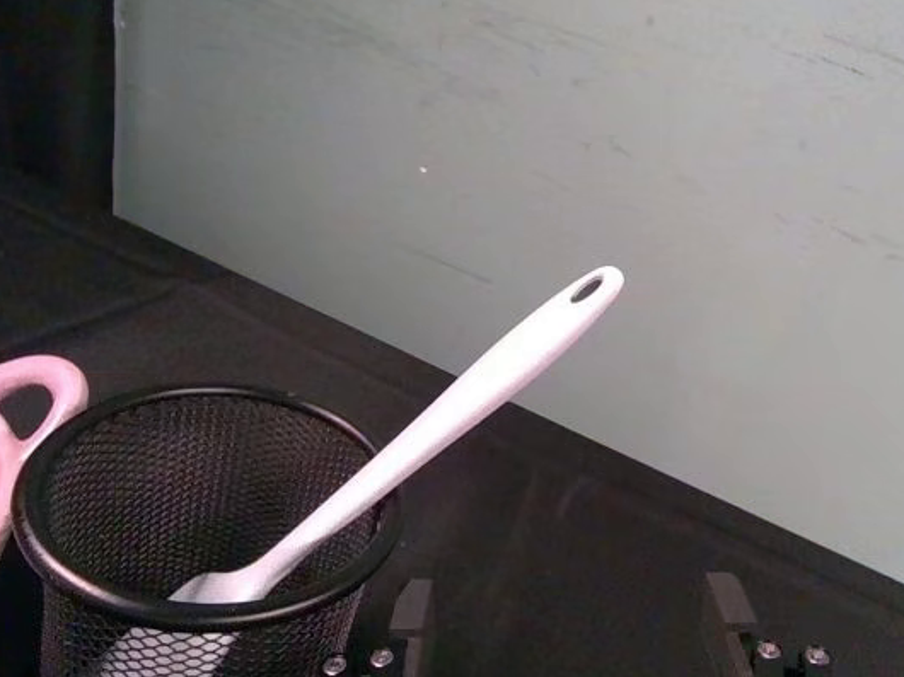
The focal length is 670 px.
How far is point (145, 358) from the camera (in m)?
0.364
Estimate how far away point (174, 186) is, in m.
0.847
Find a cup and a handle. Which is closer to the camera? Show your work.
Cup: at (43, 370), depth ≈ 22.6 cm
Handle: at (536, 341), depth ≈ 17.7 cm
Depths: 17.7 < 22.6
Answer: handle
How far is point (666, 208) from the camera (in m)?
0.668
